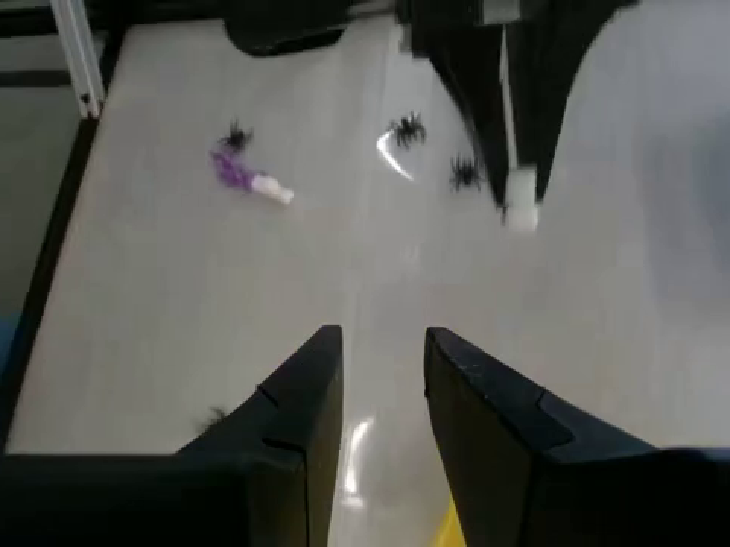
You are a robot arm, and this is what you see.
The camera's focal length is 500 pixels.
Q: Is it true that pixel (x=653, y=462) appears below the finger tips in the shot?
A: Yes.
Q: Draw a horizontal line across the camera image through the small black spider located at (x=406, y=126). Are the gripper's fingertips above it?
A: No.
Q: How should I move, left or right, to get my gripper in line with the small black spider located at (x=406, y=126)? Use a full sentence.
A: With the gripper as reference, the small black spider located at (x=406, y=126) sits to the right.
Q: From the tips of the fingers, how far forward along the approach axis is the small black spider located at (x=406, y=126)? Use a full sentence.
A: Counting only the direction the gripper points, the small black spider located at (x=406, y=126) is ahead of the jaw tips by 0.327 m.
